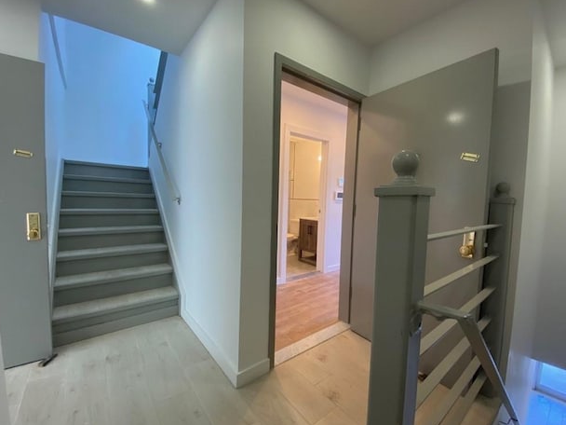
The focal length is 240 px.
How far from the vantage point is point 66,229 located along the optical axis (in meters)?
2.48

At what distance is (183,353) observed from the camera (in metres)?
1.85

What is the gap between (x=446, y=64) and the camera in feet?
5.85

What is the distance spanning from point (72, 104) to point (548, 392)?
783 centimetres

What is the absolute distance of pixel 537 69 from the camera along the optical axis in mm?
1547

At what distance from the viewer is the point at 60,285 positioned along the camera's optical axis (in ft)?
6.77

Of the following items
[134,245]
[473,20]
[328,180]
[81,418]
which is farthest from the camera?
[328,180]

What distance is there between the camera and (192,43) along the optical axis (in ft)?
7.10

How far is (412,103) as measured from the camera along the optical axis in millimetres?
1785

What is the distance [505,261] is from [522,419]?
1.75 m

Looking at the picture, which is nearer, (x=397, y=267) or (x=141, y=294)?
(x=397, y=267)

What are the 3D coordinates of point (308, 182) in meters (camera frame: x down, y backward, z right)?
(-0.68, -5.46, 0.58)

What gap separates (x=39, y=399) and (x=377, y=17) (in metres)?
3.35

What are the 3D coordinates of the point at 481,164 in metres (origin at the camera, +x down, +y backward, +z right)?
(-0.28, -1.44, 1.18)

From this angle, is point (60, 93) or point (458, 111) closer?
point (458, 111)

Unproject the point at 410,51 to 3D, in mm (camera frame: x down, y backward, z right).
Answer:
(-1301, -1966, 1032)

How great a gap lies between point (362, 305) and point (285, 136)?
7.48 ft

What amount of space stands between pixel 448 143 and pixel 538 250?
1.63 meters

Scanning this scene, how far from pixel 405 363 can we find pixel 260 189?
1145 millimetres

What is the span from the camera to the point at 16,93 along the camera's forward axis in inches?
62.0

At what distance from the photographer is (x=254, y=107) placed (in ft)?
4.89

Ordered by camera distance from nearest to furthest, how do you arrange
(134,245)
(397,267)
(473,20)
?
(397,267) < (473,20) < (134,245)
